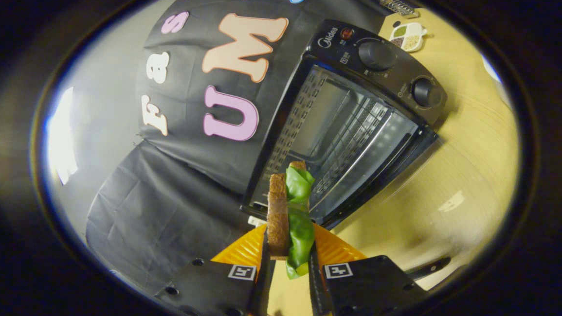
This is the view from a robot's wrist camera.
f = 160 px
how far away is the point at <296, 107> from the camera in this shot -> 16.1 cm.
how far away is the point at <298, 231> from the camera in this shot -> 9.7 cm.
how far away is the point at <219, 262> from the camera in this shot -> 6.4 cm.
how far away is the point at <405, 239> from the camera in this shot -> 13.0 cm.
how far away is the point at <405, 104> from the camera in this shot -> 12.5 cm.
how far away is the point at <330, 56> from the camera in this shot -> 11.2 cm.
